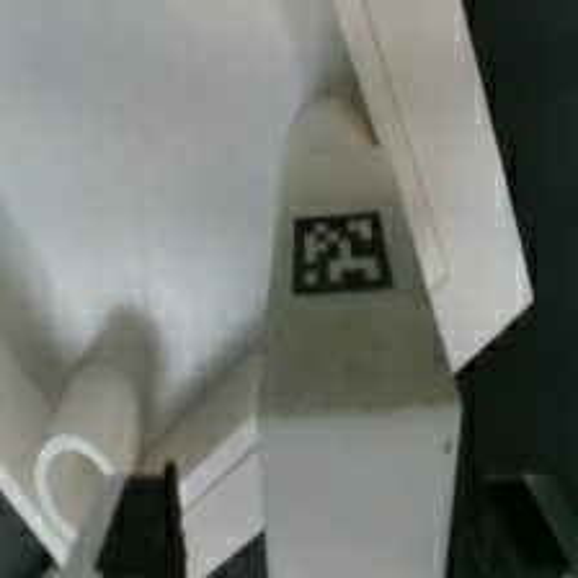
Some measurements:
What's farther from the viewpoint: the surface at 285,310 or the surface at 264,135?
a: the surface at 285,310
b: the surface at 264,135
b: the surface at 264,135
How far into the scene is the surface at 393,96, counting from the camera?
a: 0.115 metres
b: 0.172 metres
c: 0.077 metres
a: 0.115 metres
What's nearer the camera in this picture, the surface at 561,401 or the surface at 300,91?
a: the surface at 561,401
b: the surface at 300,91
b: the surface at 300,91
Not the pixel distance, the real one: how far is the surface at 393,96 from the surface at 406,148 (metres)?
0.010 metres
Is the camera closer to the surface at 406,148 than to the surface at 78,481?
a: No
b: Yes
b: Yes
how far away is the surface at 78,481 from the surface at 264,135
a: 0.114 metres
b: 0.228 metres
a: 0.114 metres
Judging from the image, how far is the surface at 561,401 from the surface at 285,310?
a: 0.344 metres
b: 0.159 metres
b: 0.159 metres
